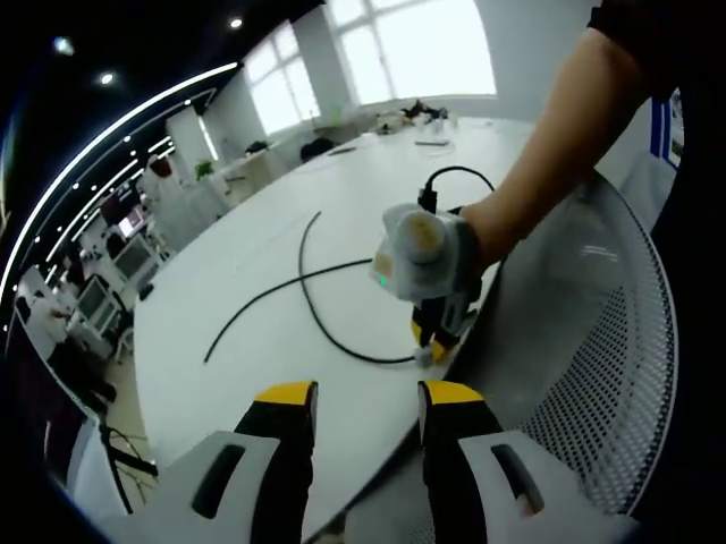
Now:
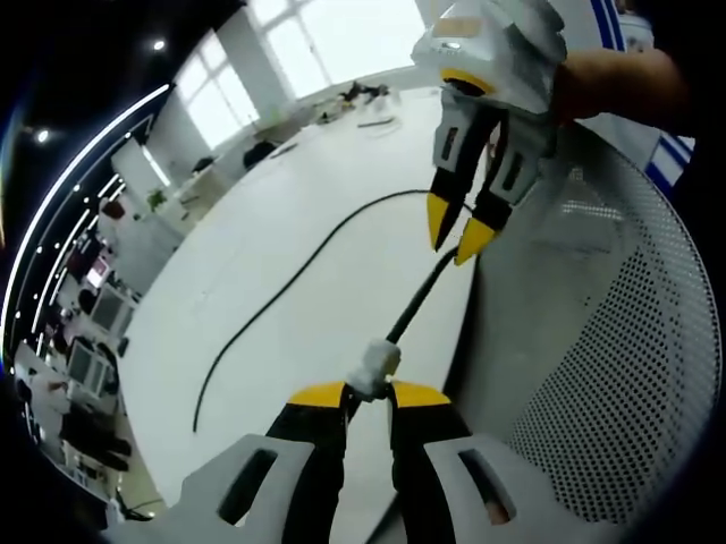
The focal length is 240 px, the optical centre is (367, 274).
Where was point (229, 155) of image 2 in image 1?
[284, 145]
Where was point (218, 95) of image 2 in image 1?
[284, 85]
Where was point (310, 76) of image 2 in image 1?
[376, 86]
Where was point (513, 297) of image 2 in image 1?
[522, 304]
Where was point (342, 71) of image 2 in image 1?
[406, 88]
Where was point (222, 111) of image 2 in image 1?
[285, 101]
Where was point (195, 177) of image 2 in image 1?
[247, 158]
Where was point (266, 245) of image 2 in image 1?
[316, 227]
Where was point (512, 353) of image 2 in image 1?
[514, 346]
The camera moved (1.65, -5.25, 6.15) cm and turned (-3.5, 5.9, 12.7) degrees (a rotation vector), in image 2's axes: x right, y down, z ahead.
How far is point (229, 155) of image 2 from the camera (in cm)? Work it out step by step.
Match in image 1: (284, 145)
Lens distortion: too large to triangulate
Estimated depth ~ 134.8 cm
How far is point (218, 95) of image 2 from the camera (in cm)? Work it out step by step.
Match in image 1: (284, 85)
Lens distortion: too large to triangulate
Estimated depth ~ 208.6 cm
